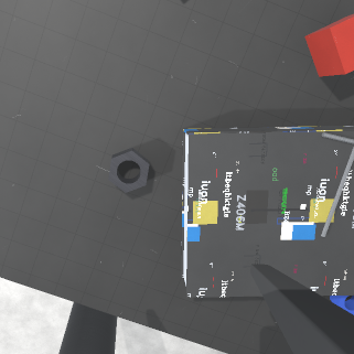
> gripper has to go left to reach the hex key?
No
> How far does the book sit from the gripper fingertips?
Approx. 20.0 cm
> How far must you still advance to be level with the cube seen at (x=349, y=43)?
Approx. 14.2 cm
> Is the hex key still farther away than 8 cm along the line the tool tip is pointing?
Yes
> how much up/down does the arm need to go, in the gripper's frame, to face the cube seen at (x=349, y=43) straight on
Up by 9.5 cm
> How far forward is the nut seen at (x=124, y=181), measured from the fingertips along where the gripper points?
Approx. 16.7 cm
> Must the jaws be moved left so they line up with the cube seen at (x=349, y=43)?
No
